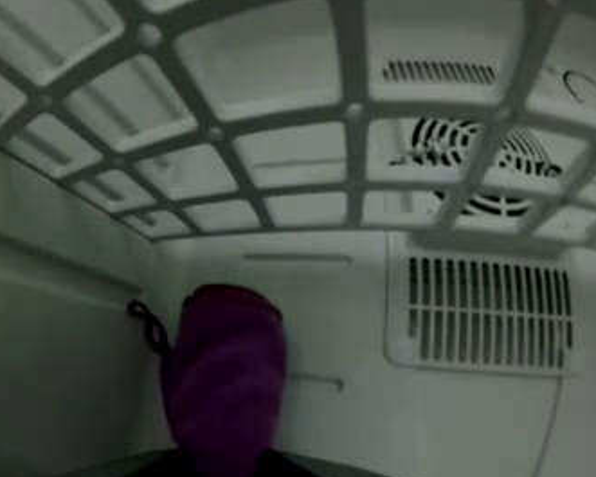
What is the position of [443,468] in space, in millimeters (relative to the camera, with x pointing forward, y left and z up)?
(92, -73, -95)

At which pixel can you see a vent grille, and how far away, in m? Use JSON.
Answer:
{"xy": [481, 312], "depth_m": 0.120}

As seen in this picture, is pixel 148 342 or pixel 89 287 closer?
pixel 89 287

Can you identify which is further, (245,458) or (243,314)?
(243,314)

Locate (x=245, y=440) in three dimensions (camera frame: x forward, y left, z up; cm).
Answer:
(8.3, 1.7, -7.5)

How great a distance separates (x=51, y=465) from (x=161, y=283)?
0.347ft

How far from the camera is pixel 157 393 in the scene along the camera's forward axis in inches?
4.47

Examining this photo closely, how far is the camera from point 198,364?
9.3 centimetres

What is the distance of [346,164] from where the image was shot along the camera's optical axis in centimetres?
8.3

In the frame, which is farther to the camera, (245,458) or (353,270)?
(353,270)

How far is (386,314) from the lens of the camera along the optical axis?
12.6 centimetres

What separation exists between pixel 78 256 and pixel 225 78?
18.4cm

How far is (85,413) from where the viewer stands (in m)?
0.073

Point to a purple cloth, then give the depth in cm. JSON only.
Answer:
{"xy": [227, 368], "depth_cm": 9.5}

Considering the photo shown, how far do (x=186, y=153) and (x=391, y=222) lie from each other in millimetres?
134

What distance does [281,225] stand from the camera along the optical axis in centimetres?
12.1

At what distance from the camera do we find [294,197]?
0.514 feet

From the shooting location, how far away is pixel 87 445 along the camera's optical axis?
69 mm

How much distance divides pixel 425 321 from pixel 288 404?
0.075 metres
